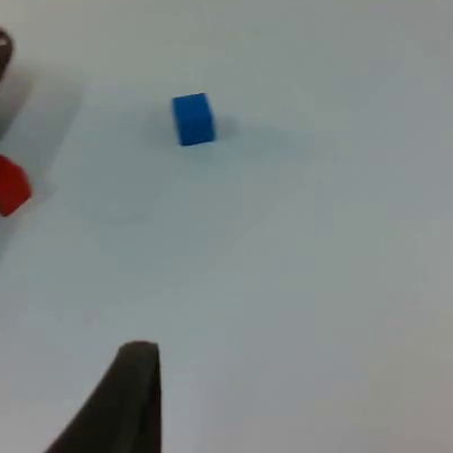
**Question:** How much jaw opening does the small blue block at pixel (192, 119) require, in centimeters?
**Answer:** The small blue block at pixel (192, 119): about 3.0 centimeters.

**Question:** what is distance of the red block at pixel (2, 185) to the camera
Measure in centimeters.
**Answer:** About 49.7 centimeters from the camera.

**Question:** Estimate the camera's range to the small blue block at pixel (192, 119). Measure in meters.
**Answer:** Roughly 0.532 meters from the viewpoint.

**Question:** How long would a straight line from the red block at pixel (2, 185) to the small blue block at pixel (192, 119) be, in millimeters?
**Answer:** Just about 152 millimeters.

